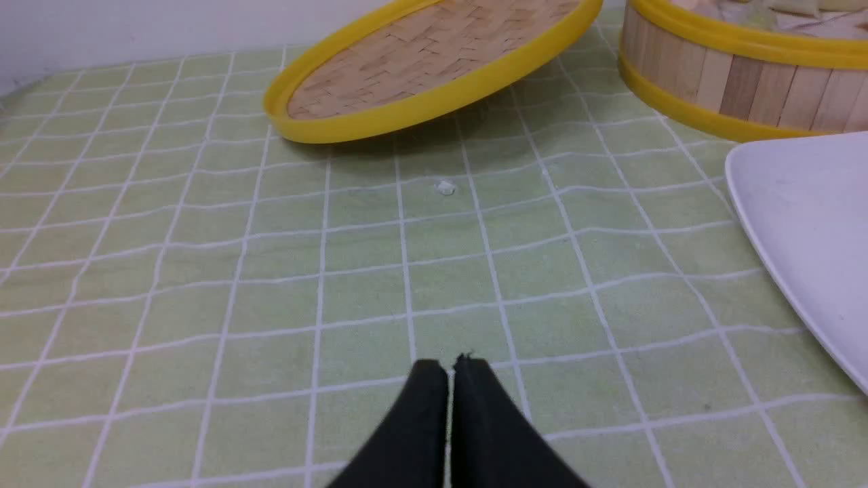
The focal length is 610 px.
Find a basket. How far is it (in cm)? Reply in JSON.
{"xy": [748, 83], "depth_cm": 38.3}
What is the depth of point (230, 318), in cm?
32.6
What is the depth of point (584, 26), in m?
0.384
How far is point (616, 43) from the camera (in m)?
0.530
